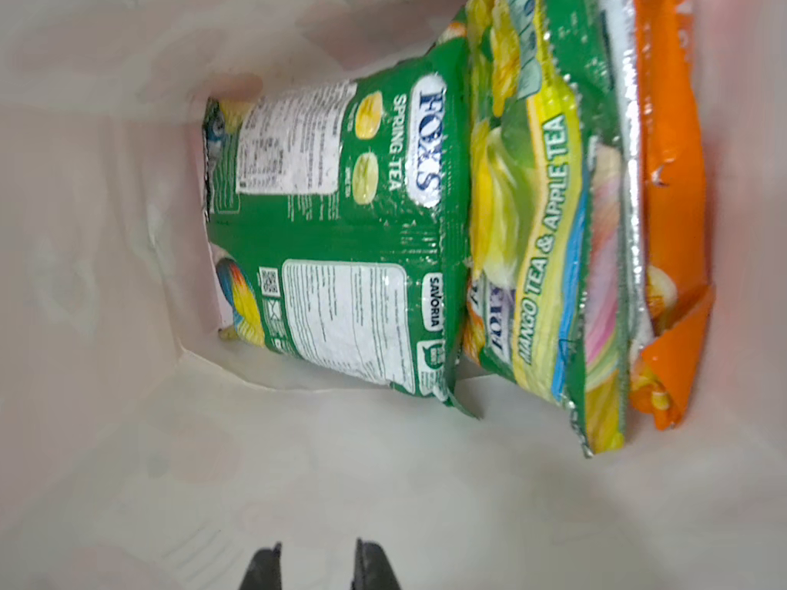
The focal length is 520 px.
- the green snack packet seen at x=336, y=169 offset from gripper (L/R): Right: 1.0 cm.
- forward gap from the jaw tips along the gripper's pointing direction to the green snack packet seen at x=336, y=169: 14.3 cm.
